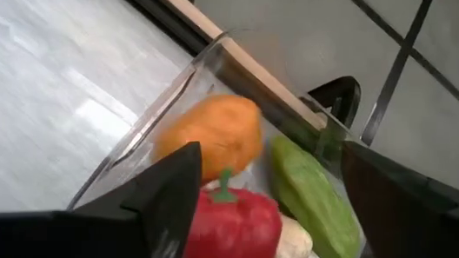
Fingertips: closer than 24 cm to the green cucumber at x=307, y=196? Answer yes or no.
yes
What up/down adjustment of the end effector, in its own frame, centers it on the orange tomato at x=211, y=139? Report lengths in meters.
down: 0.036
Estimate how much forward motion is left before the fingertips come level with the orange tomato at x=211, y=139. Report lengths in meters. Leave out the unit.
0.083
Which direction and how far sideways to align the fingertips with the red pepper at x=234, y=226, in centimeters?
left: 1.6
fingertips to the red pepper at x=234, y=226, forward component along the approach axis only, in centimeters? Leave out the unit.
3.5
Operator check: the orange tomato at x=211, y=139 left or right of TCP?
left
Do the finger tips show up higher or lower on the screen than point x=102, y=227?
higher
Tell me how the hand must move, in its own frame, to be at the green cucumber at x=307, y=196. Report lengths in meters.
right: 0.042, down: 0.096, forward: 0.098
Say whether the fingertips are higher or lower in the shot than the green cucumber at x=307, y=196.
higher
